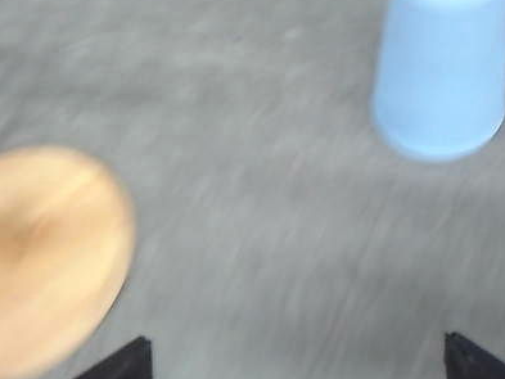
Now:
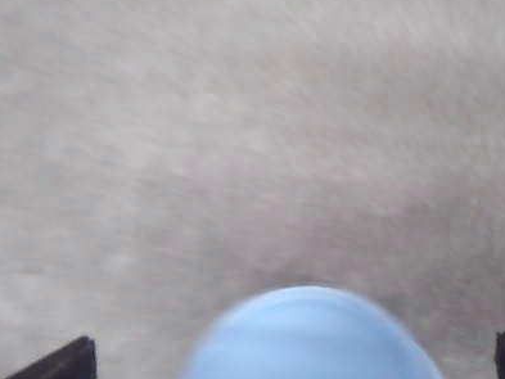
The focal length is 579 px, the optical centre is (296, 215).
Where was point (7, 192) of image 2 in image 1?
[215, 5]
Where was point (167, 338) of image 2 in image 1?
[325, 72]
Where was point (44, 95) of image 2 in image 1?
out of view
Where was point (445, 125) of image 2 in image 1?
out of view
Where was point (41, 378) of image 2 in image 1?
on the gripper
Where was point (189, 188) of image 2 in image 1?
out of view
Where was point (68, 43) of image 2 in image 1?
out of view
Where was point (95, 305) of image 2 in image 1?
[278, 58]
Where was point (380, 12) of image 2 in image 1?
out of view
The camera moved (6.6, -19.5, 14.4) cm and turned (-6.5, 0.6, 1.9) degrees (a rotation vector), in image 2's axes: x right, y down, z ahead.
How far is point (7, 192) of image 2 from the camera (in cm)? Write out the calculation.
Match in image 1: (215, 5)
Lens distortion: small
Without the rotation = (215, 5) rotated by (6.5, -0.6, -1.9) degrees = (196, -70)
Shift in y = -70 - 192 = -262 px
Pixels from centre = -70 - 215 = -285 px
Depth = (focal length * move down - pixels from centre * move ahead) / shift = (579 * (-19.5) - (-285) * 14.4) / (-262) = (-11290.5 - (-4104)) / (-262) = -7186.5 / (-262) = 27.4 cm
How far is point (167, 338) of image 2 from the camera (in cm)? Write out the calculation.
Match in image 1: (325, 72)
Lens distortion: small
Without the rotation = (325, 72) rotated by (6.5, -0.6, -1.9) degrees = (314, -1)
Shift in y = -1 - 338 = -339 px
Pixels from centre = -1 - 215 = -216 px
Depth = (focal length * move down - pixels from centre * move ahead) / shift = (579 * (-19.5) - (-216) * 14.4) / (-339) = (-11290.5 - (-3110.4)) / (-339) = -8180.1 / (-339) = 24.1 cm
